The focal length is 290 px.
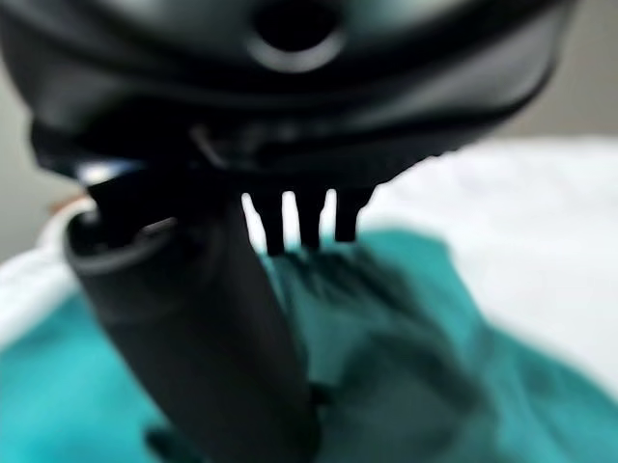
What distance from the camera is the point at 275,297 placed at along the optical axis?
0.086m

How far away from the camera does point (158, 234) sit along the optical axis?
5.8 cm

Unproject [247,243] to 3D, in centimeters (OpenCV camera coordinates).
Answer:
(-1.5, 0.1, 7.3)

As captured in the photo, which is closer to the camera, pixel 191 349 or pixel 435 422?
pixel 191 349

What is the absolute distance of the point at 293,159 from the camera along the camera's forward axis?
6.1 cm

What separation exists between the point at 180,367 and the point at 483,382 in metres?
0.124

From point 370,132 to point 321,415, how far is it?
120mm

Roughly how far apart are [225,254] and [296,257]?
0.135 meters

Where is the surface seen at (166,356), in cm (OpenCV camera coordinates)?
(-3.2, 2.6, 6.5)

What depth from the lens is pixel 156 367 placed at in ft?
0.222

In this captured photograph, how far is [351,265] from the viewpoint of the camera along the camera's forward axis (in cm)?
18.7

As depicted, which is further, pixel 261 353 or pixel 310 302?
pixel 310 302

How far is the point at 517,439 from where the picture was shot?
93mm

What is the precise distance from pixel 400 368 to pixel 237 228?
112 millimetres

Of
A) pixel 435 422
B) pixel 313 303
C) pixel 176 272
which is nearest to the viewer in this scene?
pixel 176 272

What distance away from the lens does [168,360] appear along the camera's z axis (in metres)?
0.065

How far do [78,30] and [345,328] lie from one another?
5.84 inches

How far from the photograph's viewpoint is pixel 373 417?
0.125 meters

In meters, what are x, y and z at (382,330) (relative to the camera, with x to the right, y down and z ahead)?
(0.039, 0.047, 0.153)

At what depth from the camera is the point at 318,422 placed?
11.7 centimetres

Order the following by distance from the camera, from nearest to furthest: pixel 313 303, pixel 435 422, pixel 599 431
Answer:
pixel 599 431 → pixel 435 422 → pixel 313 303

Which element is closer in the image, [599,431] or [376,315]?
[599,431]

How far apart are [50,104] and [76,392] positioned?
0.440 ft
